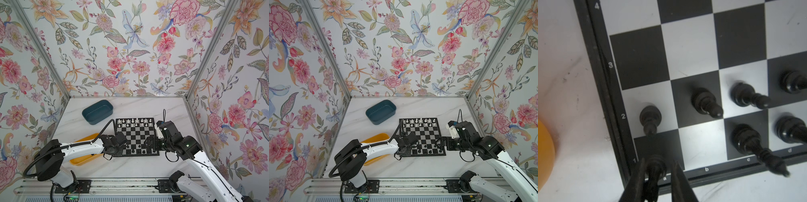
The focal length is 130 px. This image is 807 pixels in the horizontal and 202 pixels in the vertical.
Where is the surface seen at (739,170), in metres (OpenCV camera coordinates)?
(0.054, 0.053, 0.123)

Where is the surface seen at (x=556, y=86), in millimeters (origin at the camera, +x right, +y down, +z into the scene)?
(-98, -12, 103)

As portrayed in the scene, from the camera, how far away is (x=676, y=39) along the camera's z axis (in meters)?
0.09

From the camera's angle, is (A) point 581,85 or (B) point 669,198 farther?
(B) point 669,198

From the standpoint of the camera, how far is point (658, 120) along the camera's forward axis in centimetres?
9.7

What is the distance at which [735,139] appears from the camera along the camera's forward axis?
11.3 cm

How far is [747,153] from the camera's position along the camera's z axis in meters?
0.12

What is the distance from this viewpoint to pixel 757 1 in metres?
0.09

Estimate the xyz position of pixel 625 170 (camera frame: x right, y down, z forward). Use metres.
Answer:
(-0.038, 0.051, 0.107)

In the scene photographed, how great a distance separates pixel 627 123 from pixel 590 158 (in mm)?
59

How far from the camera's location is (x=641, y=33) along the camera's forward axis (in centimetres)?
8.7

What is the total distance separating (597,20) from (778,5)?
4.84 inches

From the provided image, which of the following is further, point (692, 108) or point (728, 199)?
point (728, 199)

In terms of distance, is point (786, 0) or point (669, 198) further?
point (669, 198)

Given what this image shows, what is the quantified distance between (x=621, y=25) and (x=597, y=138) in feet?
0.30

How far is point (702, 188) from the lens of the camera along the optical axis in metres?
0.15

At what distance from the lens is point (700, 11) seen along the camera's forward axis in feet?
0.29

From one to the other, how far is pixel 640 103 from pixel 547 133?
3.28 inches

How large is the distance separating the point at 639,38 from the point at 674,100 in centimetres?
4.7

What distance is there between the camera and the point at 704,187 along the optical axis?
0.15m
